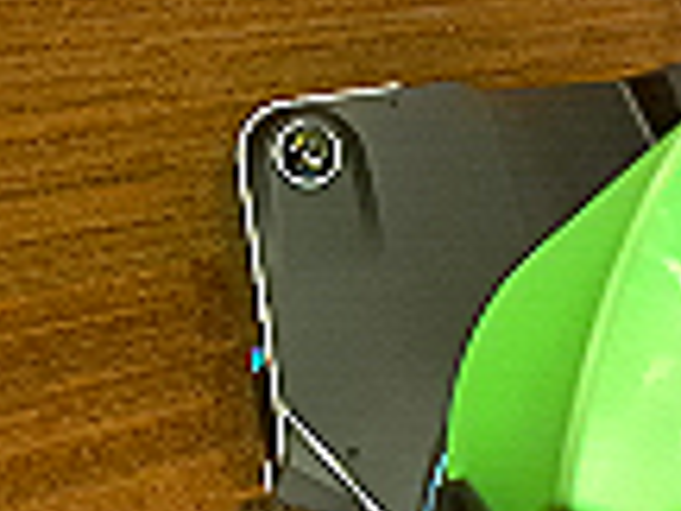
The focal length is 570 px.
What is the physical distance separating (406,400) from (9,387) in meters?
0.513

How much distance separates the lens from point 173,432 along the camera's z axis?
702 mm

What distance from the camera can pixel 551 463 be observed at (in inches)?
4.24

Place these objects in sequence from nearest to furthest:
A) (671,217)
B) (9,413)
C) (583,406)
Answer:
(583,406) < (671,217) < (9,413)

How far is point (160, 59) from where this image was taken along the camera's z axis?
30.96 inches

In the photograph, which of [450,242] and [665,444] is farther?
[450,242]

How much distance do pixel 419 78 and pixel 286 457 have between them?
2.000ft

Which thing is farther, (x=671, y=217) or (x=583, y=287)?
(x=671, y=217)

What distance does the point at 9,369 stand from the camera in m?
0.696

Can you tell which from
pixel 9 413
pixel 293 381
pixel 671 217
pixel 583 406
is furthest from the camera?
pixel 9 413

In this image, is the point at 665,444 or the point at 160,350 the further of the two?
the point at 160,350

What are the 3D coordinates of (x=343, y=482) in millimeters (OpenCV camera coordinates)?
(3, 159, 400)

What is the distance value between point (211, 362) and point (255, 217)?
0.320m

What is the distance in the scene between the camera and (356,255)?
456mm

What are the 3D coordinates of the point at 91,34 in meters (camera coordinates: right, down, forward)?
(-0.328, -0.292, 0.781)

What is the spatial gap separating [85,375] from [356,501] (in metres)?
0.440

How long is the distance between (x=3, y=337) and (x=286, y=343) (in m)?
0.449

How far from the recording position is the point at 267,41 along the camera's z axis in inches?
32.01

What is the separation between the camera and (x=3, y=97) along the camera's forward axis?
752 mm

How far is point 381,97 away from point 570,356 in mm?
423

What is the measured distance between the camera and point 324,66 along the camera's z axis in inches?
32.22

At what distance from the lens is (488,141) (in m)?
0.501

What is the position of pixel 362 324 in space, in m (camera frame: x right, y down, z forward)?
(0.017, 0.053, 0.438)
